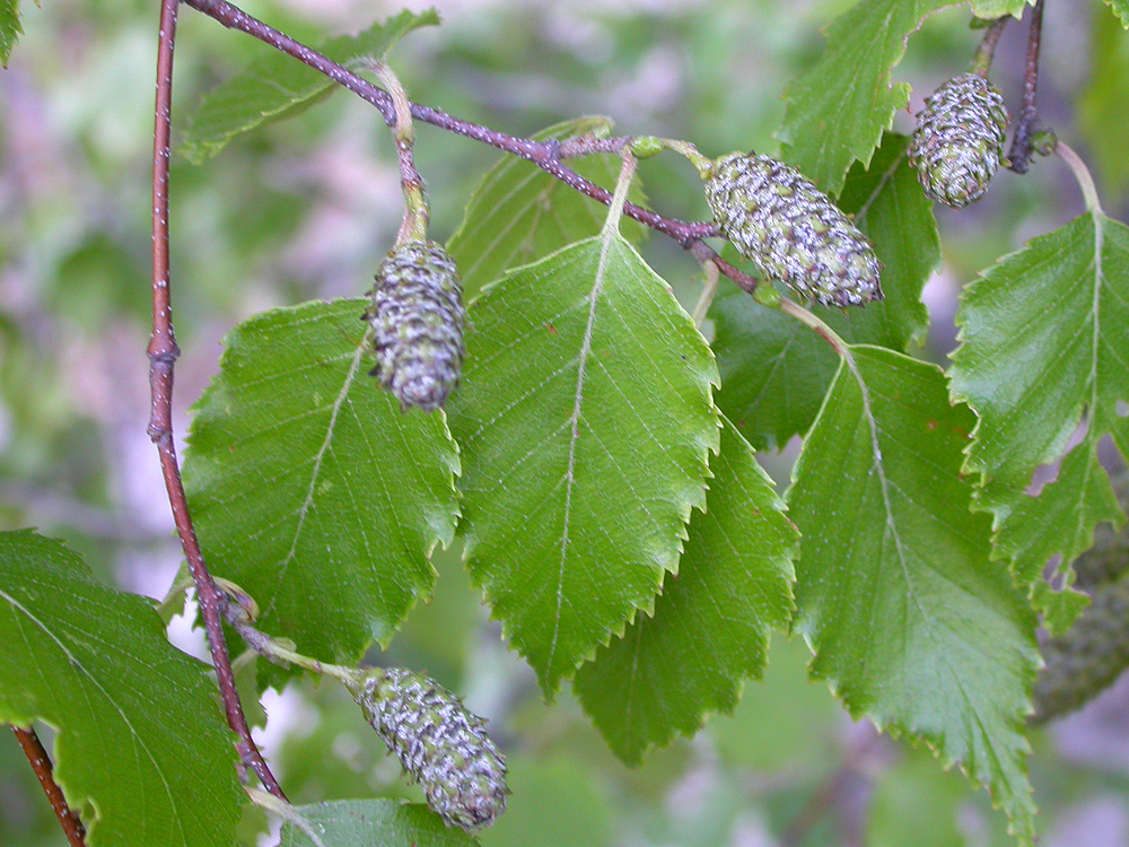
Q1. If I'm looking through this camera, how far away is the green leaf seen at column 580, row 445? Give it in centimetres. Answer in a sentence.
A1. The distance from the camera to the green leaf seen at column 580, row 445 is 20.8 centimetres.

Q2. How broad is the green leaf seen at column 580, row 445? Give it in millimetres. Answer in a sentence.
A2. A grasp on the green leaf seen at column 580, row 445 requires a jaw opening of about 33 millimetres.

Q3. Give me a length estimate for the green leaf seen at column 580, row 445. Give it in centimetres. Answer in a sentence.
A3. Judging from the image, the green leaf seen at column 580, row 445 is about 6.0 centimetres long.

